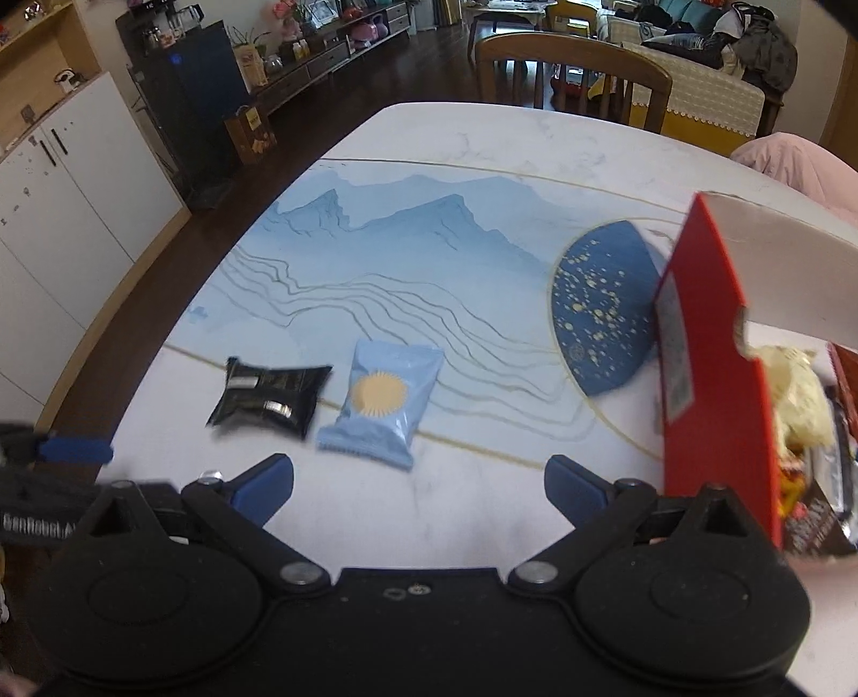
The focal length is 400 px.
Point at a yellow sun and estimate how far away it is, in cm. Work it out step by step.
Position in the image: (381, 402)
Edges: (352, 404), (404, 384)
Span in pixels = √((404 - 352)² + (404 - 384)²) = 56 px
Real span ≈ 3.5 cm
Distance from the camera = focal length × real span / span in pixels = 400 × 3.5 / 56 = 25.0 cm
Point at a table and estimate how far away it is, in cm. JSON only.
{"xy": [482, 134], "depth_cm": 43.0}
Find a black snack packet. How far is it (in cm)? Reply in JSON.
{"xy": [270, 400], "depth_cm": 24.3}
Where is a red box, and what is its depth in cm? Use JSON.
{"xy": [713, 375], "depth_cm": 16.7}
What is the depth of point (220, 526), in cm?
6.6
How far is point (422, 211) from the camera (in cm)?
36.0
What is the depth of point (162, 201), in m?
1.57
